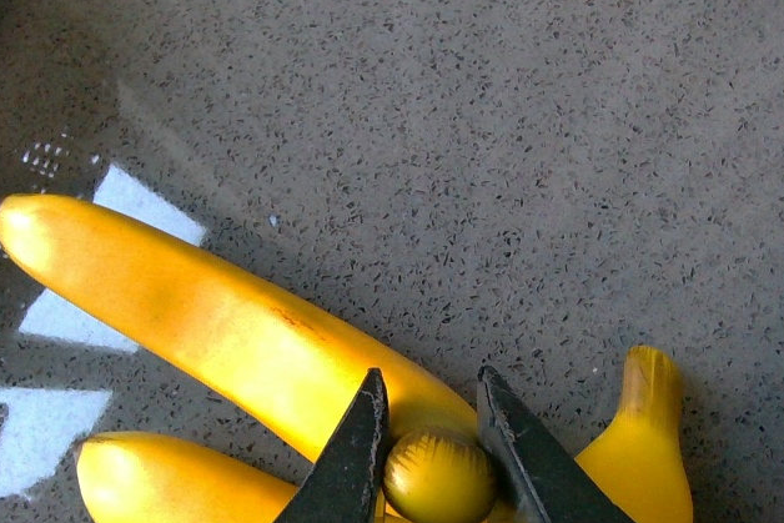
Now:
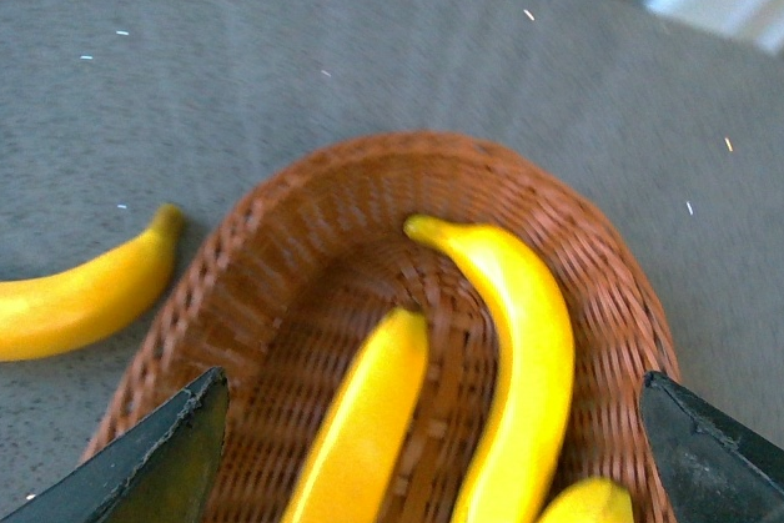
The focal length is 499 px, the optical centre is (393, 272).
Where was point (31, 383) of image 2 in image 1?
out of view
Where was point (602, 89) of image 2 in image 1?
out of view
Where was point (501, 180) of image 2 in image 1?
out of view
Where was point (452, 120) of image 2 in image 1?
out of view
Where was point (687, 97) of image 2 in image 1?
out of view
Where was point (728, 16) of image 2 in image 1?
out of view
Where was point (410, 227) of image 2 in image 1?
out of view
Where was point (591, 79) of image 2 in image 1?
out of view
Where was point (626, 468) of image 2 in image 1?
out of view
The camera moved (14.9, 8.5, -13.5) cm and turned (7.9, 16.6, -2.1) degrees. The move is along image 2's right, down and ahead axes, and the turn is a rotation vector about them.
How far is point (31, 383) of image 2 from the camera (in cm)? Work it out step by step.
Match in image 1: out of view, so can't triangulate
Estimated depth ~ 26.0 cm
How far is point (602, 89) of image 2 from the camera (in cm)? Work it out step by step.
Match in image 1: out of view, so can't triangulate
Estimated depth ~ 42.8 cm
